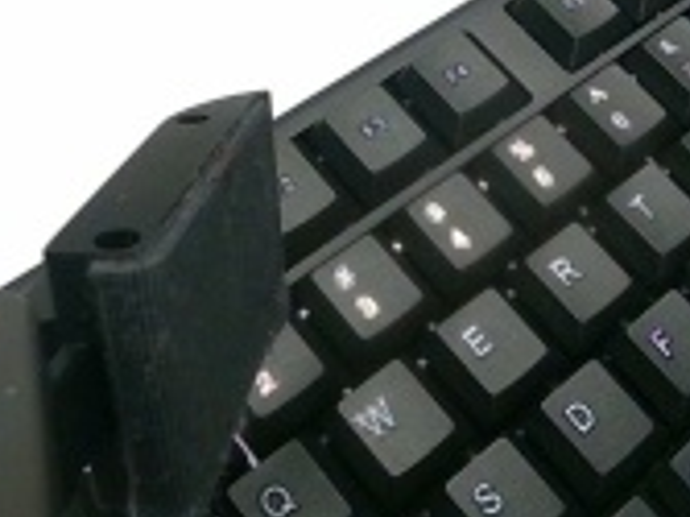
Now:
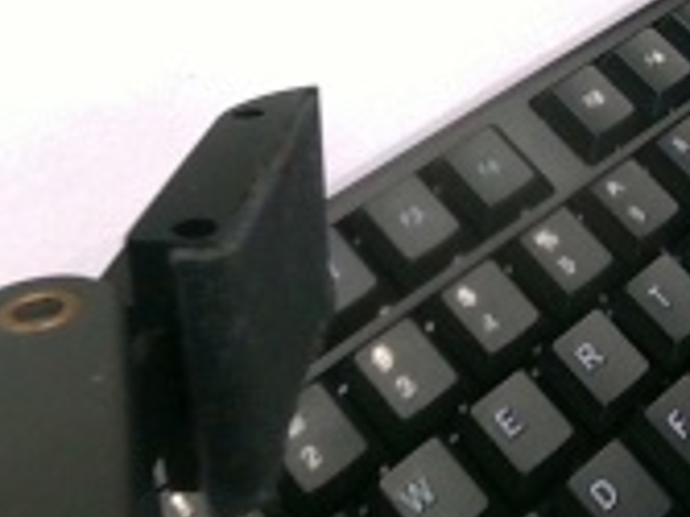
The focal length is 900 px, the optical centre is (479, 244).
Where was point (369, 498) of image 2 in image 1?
[327, 423]
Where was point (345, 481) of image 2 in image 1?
[300, 406]
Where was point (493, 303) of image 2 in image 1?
[463, 218]
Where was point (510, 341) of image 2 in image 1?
[480, 257]
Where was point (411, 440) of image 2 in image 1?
[373, 362]
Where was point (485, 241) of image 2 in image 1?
[455, 154]
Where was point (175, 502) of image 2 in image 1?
hidden
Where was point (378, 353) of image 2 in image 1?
[338, 272]
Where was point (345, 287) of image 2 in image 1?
[302, 202]
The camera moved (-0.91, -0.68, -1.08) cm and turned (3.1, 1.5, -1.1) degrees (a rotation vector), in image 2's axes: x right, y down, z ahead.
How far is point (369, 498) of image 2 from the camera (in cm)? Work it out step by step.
Match in image 1: (327, 423)
Lens distortion: small
With the camera's turn undone = (327, 423) rotated by (-3.1, -1.5, 1.1) degrees = (297, 472)
Parallax in x = 297 - 369 = -72 px
Pixels from centre = 297 - 479 = -182 px
Depth = (focal length * move right - pixels from centre * move ahead) / parallax = (900 * (-0.91) - (-182) * (-1.08)) / (-72) = (-819 - 196.56) / (-72) = -1015.56 / (-72) = 14.1 cm
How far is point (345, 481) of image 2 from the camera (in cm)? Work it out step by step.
Match in image 1: (300, 406)
Lens distortion: small
With the camera's turn undone = (300, 406) rotated by (-3.1, -1.5, 1.1) degrees = (270, 454)
Parallax in x = 270 - 345 = -75 px
Pixels from centre = 270 - 479 = -209 px
Depth = (focal length * move right - pixels from centre * move ahead) / parallax = (900 * (-0.91) - (-209) * (-1.08)) / (-75) = (-819 - 225.72) / (-75) = -1044.72 / (-75) = 13.9 cm
